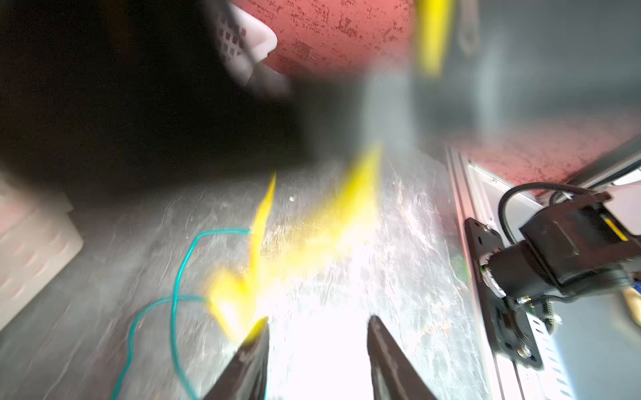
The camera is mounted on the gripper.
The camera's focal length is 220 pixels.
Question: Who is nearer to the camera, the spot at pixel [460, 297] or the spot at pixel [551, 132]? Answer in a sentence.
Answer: Comparing the spot at pixel [460, 297] with the spot at pixel [551, 132], the nearer to the camera is the spot at pixel [460, 297].

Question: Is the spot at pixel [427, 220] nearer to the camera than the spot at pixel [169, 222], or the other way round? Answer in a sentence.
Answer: Out of the spot at pixel [169, 222] and the spot at pixel [427, 220], closest to the camera is the spot at pixel [169, 222].

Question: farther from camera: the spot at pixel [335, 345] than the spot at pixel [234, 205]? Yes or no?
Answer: No.

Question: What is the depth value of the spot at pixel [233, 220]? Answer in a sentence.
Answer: The spot at pixel [233, 220] appears at a camera distance of 24.5 cm.

